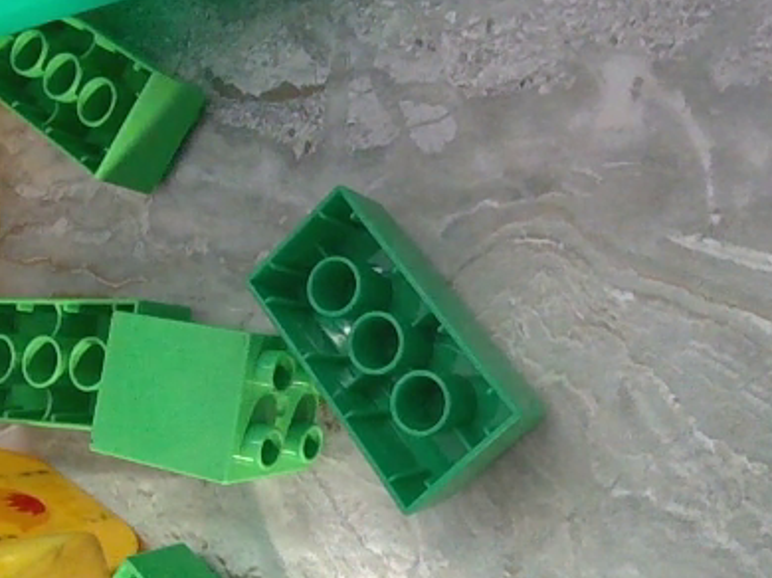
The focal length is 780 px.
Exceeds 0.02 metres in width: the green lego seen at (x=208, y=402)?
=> Yes
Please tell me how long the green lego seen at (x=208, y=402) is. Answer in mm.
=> ~48 millimetres
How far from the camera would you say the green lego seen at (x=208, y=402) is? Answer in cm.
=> ~16.2 centimetres
